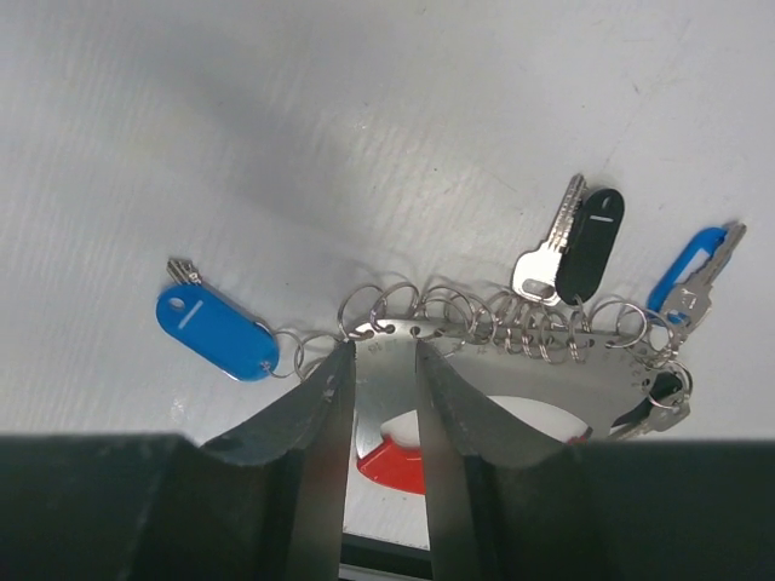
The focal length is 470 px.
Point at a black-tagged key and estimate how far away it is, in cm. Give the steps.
Location: (601, 214)
Opposite edges: (569, 302), (609, 189)
Span in pixels = sqrt((609 - 569)^2 + (302 - 189)^2) = 120 px
Actual span ≈ 4.7 cm
Depth = focal length * actual span / span in pixels = 470 * 4.7 / 120 = 18.4 cm
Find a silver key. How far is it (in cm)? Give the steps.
Location: (687, 305)
Opposite edges: (674, 321), (746, 231)
Span in pixels = sqrt((746 - 674)^2 + (321 - 231)^2) = 115 px
Actual span ≈ 4.8 cm
Depth = focal length * actual span / span in pixels = 470 * 4.8 / 115 = 19.6 cm
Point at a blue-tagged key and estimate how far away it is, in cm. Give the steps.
Location: (191, 314)
Opposite edges: (169, 288), (266, 375)
Span in pixels = sqrt((266 - 169)^2 + (375 - 288)^2) = 130 px
Actual span ≈ 4.7 cm
Depth = focal length * actual span / span in pixels = 470 * 4.7 / 130 = 17.0 cm
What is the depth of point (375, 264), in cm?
17.9
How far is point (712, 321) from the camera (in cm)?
21.7
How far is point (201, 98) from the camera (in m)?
0.150
